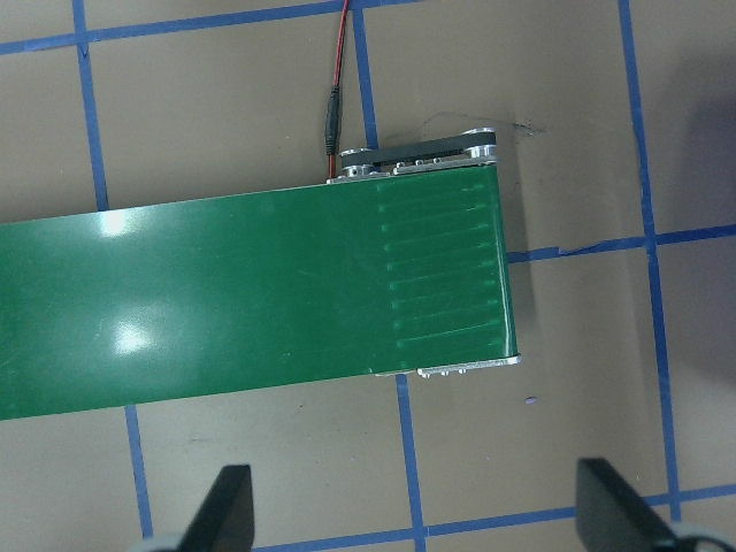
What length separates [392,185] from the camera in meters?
0.41

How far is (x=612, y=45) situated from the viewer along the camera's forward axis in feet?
1.54

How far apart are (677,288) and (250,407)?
40.1 centimetres

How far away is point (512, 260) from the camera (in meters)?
0.48

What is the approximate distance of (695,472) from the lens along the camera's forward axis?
0.49 m

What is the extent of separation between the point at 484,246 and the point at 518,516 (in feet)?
0.85

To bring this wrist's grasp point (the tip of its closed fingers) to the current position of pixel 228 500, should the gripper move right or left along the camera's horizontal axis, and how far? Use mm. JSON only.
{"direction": "left", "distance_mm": 45}

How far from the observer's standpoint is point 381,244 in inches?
16.14

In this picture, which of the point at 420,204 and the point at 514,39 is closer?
the point at 420,204

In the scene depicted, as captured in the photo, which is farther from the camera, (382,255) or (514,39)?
(514,39)

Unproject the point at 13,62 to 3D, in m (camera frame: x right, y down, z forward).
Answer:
(-0.316, -0.184, 0.461)

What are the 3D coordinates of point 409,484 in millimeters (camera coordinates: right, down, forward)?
(32, 193, 483)

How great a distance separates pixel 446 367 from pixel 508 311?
0.07 meters

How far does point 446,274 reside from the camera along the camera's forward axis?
41.1 centimetres

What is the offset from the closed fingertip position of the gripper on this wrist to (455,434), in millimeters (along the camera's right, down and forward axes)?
(63, 87, 323)

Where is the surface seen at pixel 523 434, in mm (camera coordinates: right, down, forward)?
(135, 147, 483)

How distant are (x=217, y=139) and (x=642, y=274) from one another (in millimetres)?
397

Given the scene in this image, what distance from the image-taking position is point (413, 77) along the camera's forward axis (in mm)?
468

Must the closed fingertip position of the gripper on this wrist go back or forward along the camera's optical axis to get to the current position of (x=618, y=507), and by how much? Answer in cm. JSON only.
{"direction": "back", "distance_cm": 3.9}

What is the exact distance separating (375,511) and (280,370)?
17.5cm

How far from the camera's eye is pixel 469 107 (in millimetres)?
470

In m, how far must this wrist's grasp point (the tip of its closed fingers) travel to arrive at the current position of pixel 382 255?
0.26

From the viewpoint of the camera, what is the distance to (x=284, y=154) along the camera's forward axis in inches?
18.45

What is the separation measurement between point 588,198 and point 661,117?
9.7 centimetres
